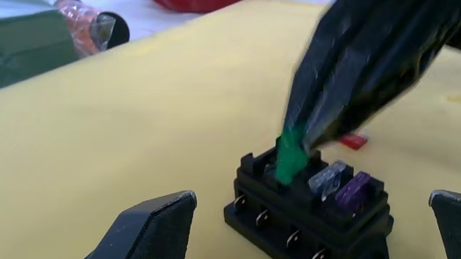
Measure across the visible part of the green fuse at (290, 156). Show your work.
Physical span ≈ 1.3 cm
Edges: (276, 156), (308, 156)
Apparent span = 308 − 276 = 32 px
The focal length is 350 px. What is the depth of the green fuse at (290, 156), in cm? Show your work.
Distance = focal length × physical span / apparent span = 350 × 1.3 / 32 = 14.2 cm
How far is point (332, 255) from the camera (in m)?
0.137
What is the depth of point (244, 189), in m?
0.161
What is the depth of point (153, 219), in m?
0.076
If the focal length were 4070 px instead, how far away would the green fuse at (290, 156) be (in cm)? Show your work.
Distance = focal length × physical span / apparent span = 4070 × 1.3 / 32 = 165.3 cm
